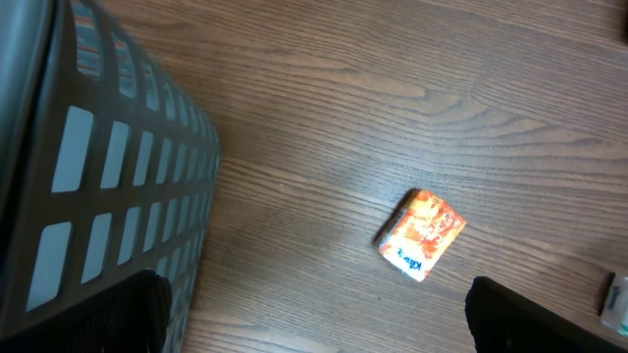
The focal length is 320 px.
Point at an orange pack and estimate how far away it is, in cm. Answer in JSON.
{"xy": [426, 225], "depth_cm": 30.3}
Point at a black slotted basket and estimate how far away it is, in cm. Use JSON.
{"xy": [110, 147], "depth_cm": 11.6}
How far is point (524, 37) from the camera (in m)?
0.33
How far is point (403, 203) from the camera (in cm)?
33.0
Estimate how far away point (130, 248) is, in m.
0.15
